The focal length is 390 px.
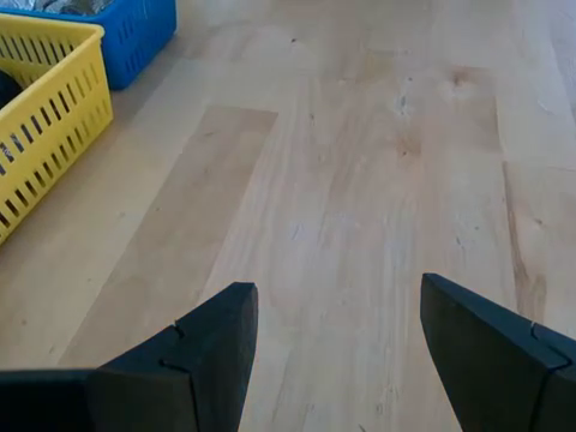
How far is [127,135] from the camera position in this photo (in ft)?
0.798

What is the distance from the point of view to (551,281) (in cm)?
16.7

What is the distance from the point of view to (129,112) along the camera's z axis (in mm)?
258

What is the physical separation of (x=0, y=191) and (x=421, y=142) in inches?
8.58

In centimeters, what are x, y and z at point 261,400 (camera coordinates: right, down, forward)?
(-1.0, 6.7, 14.0)

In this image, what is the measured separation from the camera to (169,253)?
0.611 feet

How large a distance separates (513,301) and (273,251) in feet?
0.353

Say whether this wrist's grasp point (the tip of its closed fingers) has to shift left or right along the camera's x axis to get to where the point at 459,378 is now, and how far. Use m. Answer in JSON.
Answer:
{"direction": "right", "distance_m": 0.023}

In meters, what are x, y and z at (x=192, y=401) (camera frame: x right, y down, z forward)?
(-0.015, 0.029, 0.060)

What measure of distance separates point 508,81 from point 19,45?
0.313 meters

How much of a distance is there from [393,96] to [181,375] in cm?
24.0

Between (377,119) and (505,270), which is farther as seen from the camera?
(377,119)

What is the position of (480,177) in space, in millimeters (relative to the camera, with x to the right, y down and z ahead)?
(105, -21, 208)

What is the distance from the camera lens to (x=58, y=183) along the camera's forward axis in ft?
0.719

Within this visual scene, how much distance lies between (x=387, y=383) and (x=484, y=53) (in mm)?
258

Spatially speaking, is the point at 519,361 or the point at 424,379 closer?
the point at 519,361

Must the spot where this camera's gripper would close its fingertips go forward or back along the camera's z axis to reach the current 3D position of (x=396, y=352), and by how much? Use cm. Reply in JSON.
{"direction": "forward", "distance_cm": 4.0}

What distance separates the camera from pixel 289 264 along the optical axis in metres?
0.179

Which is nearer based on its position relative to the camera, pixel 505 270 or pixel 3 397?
pixel 3 397

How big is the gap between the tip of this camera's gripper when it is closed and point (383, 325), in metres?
0.059

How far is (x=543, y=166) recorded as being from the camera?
21.1 cm

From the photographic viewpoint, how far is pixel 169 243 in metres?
0.190

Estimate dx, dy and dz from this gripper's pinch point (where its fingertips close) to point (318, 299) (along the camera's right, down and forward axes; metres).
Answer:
(-0.001, 0.015, 0.058)

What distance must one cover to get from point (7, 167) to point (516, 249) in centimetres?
23.8

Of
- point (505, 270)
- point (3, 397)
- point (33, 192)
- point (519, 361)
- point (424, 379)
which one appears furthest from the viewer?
point (33, 192)

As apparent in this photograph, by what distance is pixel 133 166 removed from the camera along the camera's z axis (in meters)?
0.226

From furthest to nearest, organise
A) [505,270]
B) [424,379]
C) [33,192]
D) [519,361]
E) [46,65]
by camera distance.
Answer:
[46,65] > [33,192] > [505,270] > [424,379] > [519,361]
